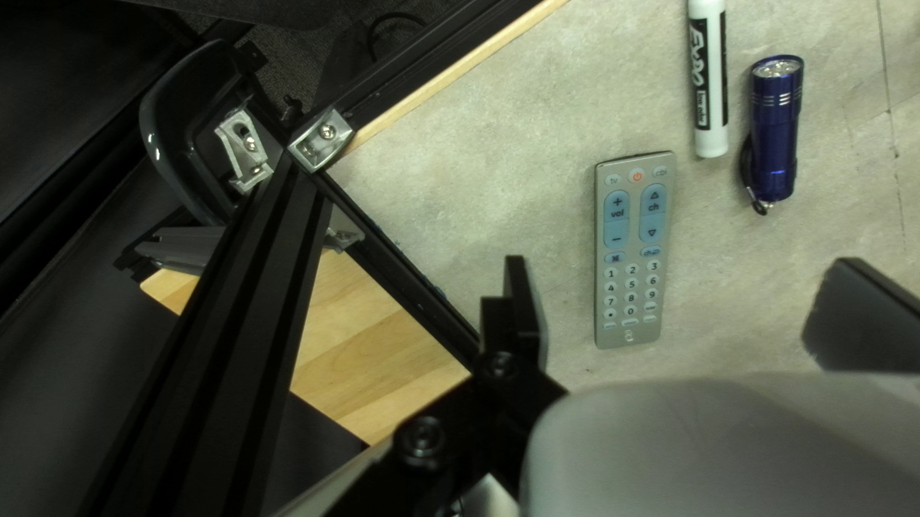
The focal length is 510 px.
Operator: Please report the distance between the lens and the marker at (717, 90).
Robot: 11.0 inches
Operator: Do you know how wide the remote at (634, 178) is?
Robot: 1.9 inches
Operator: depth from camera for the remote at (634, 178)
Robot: 12.1 inches
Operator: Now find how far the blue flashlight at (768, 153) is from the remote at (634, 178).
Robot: 3.2 inches
